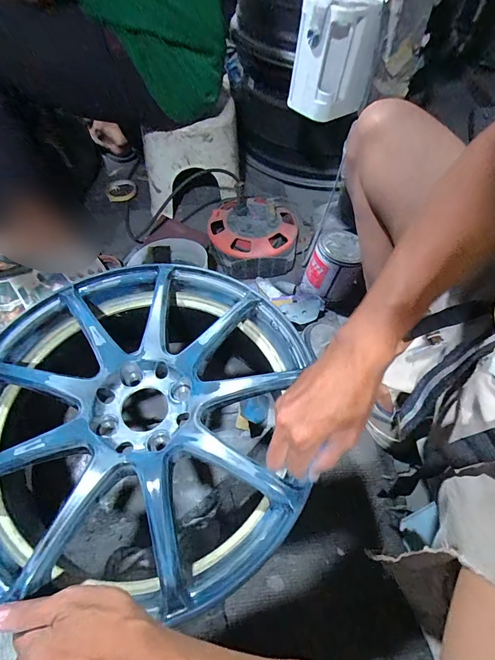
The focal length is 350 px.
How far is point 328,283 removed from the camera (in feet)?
2.372

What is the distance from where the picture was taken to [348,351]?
12.53 inches

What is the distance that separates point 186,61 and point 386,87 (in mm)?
355

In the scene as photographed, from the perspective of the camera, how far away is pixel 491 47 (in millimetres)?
1226

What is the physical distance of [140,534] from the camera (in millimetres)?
511

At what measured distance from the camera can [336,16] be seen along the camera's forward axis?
508 mm

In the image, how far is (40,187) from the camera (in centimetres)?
77.1

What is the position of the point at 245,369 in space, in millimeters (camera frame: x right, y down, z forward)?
(-3, 78, 684)

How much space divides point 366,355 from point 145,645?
26.8 cm

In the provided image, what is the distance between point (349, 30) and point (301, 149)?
0.431 meters

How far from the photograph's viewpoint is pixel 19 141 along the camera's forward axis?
2.323ft

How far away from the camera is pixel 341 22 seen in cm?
51.9

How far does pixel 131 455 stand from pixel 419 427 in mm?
349

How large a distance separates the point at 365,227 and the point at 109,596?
504mm

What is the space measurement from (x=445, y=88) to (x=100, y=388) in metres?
1.511

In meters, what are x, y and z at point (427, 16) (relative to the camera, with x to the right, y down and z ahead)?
(0.267, -0.467, 0.523)

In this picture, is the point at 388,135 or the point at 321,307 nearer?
the point at 388,135

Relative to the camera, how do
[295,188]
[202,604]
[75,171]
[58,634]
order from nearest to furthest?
[58,634], [202,604], [75,171], [295,188]

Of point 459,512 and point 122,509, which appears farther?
point 122,509

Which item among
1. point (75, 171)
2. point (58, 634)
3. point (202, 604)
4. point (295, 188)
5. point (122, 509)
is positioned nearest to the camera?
point (58, 634)

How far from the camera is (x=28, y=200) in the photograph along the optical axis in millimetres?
764

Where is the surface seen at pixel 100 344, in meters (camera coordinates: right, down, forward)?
(-0.195, 0.020, 0.464)

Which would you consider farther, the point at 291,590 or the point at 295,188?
the point at 295,188
